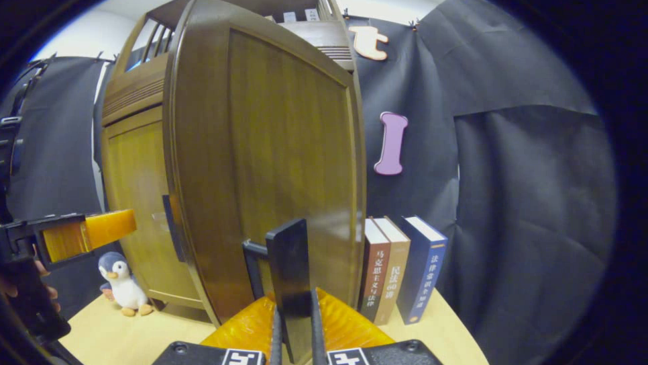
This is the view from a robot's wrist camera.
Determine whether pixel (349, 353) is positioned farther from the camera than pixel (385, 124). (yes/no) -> no
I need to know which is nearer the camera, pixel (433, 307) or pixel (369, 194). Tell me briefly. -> It's pixel (433, 307).
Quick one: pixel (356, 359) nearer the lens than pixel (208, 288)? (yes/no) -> yes
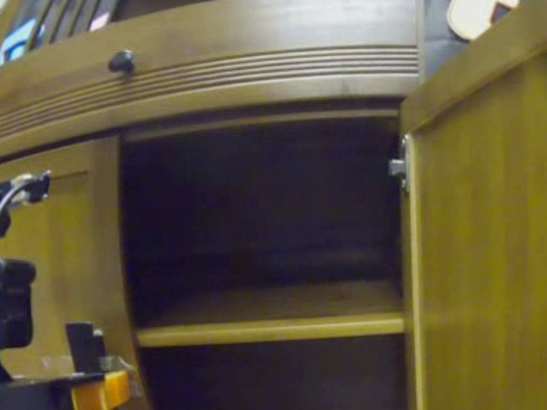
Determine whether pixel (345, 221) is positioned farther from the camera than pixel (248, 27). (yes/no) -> yes
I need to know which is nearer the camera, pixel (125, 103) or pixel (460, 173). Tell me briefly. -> It's pixel (460, 173).
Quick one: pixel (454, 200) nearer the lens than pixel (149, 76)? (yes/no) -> yes
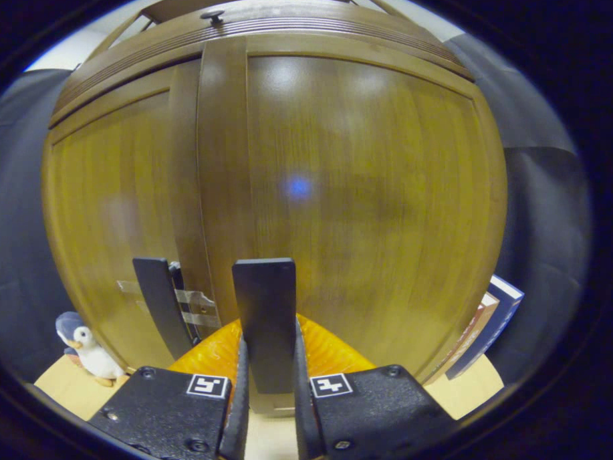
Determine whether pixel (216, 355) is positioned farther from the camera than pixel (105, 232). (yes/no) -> no
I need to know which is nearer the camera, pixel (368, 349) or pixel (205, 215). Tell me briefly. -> It's pixel (205, 215).
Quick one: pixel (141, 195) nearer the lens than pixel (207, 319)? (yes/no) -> yes
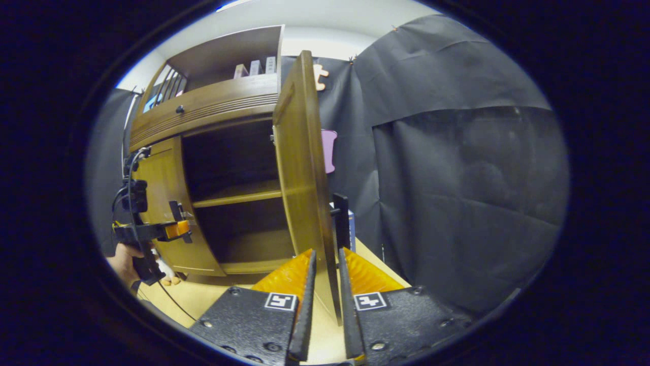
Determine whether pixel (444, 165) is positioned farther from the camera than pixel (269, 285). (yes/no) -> yes
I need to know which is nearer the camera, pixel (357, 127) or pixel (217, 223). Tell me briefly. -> It's pixel (217, 223).
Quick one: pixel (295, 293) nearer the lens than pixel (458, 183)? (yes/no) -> yes
